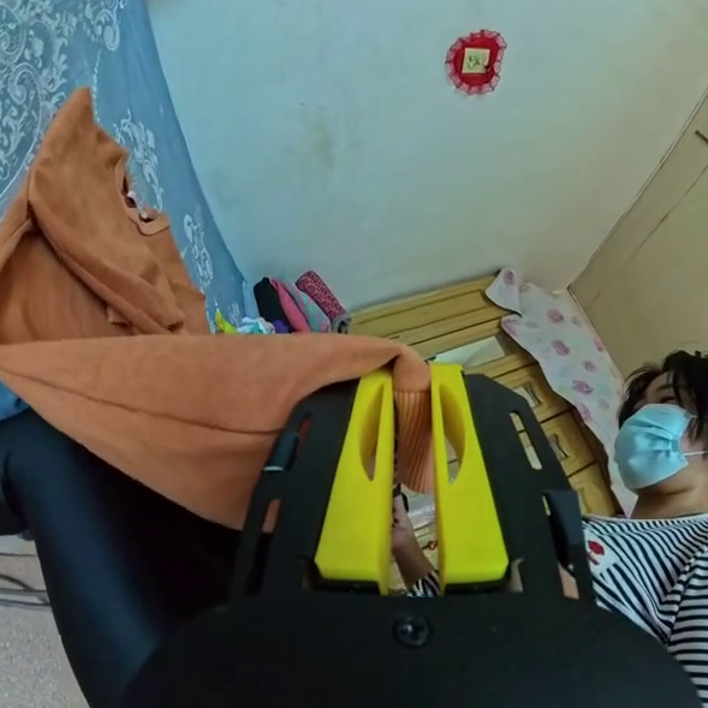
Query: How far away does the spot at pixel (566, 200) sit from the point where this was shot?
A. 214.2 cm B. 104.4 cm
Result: A. 214.2 cm
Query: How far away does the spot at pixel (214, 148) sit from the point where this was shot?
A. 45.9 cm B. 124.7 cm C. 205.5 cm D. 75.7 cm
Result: B. 124.7 cm
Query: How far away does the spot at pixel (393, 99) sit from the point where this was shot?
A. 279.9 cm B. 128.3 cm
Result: B. 128.3 cm
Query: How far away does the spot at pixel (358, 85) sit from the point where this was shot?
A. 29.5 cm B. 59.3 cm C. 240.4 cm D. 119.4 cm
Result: D. 119.4 cm
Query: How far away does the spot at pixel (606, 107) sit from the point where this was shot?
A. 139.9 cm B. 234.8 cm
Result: A. 139.9 cm
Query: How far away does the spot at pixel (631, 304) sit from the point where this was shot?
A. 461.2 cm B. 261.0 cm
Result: B. 261.0 cm
